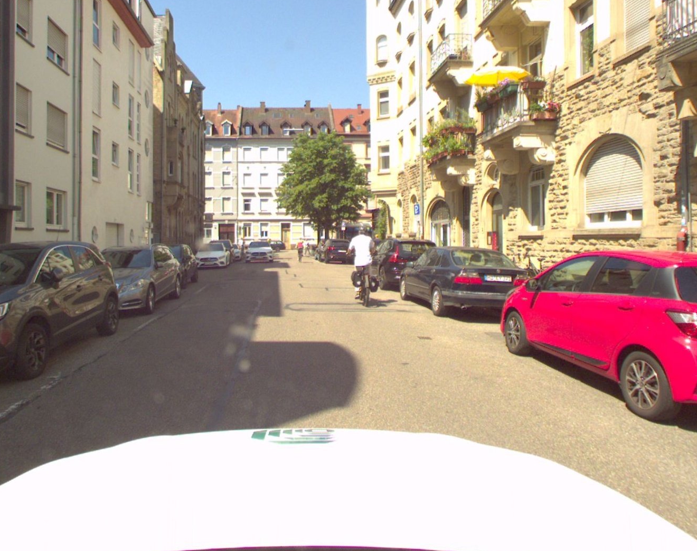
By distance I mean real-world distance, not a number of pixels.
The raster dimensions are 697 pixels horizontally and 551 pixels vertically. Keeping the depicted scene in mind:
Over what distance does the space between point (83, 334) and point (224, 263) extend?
20.4 metres

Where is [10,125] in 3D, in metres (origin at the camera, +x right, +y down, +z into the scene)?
(-9.22, -4.01, 12.69)

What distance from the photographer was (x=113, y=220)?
22250 millimetres

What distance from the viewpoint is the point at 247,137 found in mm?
69226

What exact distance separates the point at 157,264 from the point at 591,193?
10.6 meters

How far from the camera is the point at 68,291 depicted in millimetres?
6483

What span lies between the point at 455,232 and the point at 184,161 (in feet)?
72.7

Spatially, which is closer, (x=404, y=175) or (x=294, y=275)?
(x=294, y=275)

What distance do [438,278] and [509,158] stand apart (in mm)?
7249

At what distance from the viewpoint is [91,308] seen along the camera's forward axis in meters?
7.19

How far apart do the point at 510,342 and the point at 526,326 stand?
54 centimetres

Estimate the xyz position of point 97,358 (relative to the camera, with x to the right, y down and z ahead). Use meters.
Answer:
(-3.36, 1.09, 6.57)

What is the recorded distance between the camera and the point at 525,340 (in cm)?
723

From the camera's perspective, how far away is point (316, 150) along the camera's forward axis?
42069mm

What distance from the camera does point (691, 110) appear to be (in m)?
8.97

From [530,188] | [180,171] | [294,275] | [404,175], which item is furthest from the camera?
[180,171]

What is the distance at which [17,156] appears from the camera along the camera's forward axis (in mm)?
13539

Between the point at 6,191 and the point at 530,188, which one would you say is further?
the point at 530,188

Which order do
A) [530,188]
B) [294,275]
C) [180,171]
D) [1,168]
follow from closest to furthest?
[1,168] → [530,188] → [294,275] → [180,171]

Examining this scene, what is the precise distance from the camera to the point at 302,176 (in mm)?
43627

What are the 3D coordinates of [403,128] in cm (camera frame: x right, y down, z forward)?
(308, -860, 3035)

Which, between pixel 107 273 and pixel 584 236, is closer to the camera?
pixel 107 273

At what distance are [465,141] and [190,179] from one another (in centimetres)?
2926
